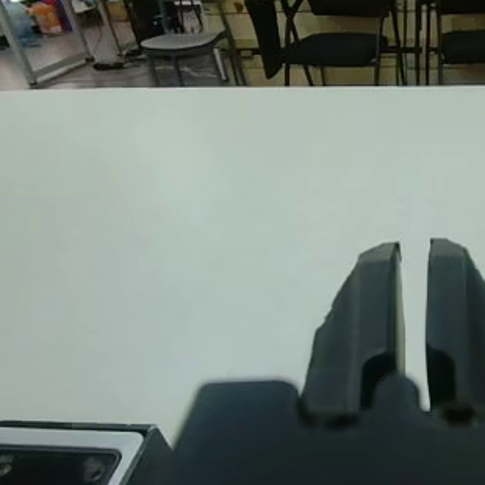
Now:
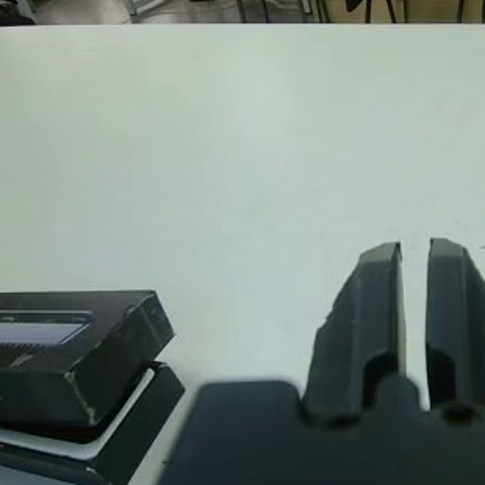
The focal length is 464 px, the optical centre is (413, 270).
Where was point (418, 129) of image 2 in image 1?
[370, 180]
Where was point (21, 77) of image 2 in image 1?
out of view
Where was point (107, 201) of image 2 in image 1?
[46, 266]
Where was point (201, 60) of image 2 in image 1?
[132, 123]
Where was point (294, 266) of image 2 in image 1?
[270, 317]
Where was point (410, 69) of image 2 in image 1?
[352, 127]
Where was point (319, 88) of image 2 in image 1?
[264, 146]
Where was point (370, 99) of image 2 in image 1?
[317, 155]
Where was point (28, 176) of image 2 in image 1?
out of view
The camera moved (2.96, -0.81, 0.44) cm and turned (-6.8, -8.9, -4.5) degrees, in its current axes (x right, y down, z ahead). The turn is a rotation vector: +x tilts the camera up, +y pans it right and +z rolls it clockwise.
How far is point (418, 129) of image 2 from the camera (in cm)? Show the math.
Match in image 1: (370, 180)
Lens distortion: small
With the camera's turn undone = (370, 180) rotated by (6.8, 8.9, 4.5) degrees = (452, 121)
Shift in x = 452 - 418 = 34 px
Pixels from centre = 452 - 413 = 39 px
Depth = (focal length * move right - pixels from centre * move ahead) / shift = (464 * 2.96 - 39 * 0.44) / 34 = (1373.44 - 17.16) / 34 = 1356.28 / 34 = 39.9 cm
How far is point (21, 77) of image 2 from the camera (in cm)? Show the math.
Match in image 1: out of view, so can't triangulate
Depth by eye ≈ 59.2 cm
